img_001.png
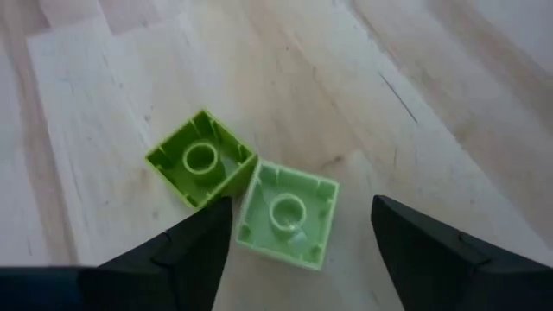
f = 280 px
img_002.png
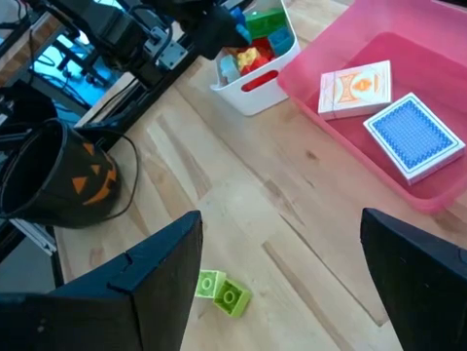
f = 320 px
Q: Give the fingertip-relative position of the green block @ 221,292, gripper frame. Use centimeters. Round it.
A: It's 6 centimeters left, 21 centimeters down and 21 centimeters forward.
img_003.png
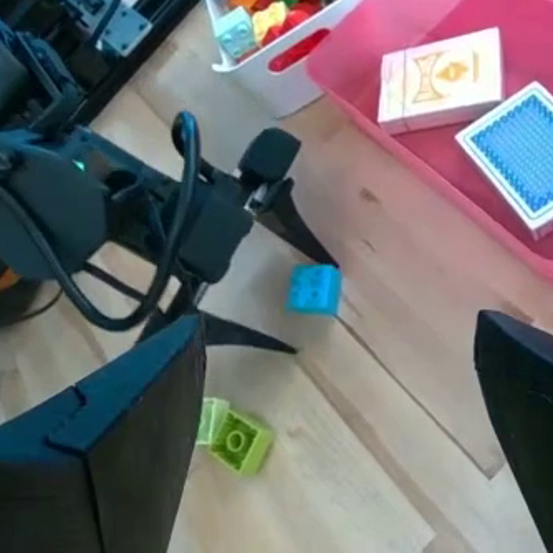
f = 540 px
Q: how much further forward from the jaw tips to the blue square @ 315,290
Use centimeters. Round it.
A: 26 centimeters more.
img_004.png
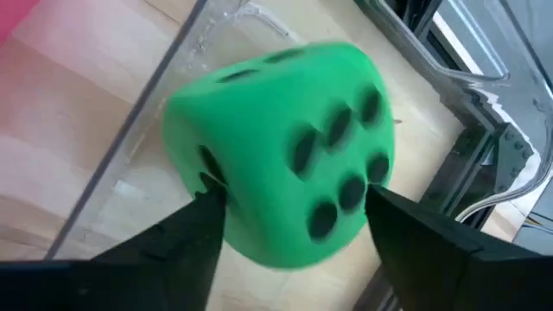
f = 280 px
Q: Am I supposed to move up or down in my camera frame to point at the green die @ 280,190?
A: Up in the wrist-cam view.
